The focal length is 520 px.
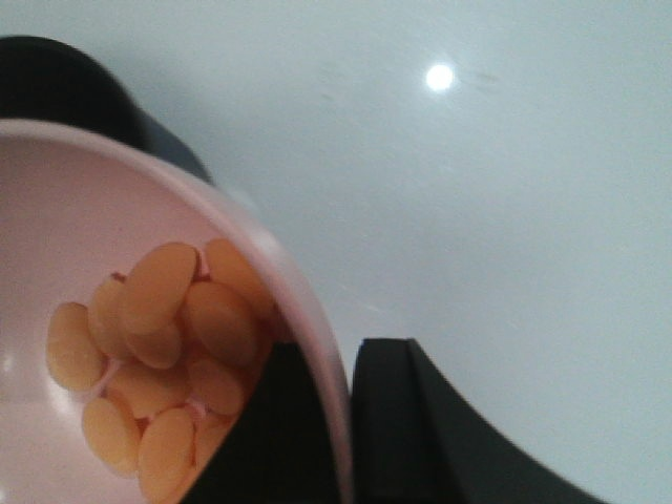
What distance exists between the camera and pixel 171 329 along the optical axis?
14.5 centimetres

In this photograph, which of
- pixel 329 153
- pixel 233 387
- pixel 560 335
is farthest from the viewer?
pixel 329 153

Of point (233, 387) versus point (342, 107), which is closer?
point (233, 387)

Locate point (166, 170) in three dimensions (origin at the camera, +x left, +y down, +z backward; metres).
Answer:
(0.039, -0.016, -0.122)

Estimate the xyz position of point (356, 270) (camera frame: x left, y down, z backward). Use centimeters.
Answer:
(-1.3, 1.7, -27.7)

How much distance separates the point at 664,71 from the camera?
0.265 m

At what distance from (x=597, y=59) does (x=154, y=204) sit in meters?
0.248

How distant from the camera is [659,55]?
26.7 centimetres

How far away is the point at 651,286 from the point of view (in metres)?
0.246

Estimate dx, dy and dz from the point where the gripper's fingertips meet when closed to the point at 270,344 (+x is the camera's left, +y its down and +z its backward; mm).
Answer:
(20, -4, -22)

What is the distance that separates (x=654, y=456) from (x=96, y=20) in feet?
1.313

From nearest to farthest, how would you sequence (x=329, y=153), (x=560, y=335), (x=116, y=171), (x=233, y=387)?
(x=116, y=171), (x=233, y=387), (x=560, y=335), (x=329, y=153)

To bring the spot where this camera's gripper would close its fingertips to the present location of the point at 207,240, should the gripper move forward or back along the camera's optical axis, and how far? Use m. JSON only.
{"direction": "forward", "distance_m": 0.020}

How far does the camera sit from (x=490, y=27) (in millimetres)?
289

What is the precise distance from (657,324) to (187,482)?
214 mm

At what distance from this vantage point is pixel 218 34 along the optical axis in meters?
0.325

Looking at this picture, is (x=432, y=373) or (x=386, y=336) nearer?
(x=432, y=373)

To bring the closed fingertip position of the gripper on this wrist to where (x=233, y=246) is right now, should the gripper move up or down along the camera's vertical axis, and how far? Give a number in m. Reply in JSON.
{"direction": "up", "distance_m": 0.030}

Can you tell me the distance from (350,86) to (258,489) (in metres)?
0.263

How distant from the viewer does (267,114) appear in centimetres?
30.8

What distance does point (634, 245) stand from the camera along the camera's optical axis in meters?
0.251

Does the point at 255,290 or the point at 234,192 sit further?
the point at 234,192

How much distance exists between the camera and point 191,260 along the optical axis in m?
0.140

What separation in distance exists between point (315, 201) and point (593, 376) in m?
0.163

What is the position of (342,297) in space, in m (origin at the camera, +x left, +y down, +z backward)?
(-0.005, 0.031, -0.275)

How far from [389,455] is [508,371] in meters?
0.187

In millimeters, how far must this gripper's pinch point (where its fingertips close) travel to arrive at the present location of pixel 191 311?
51
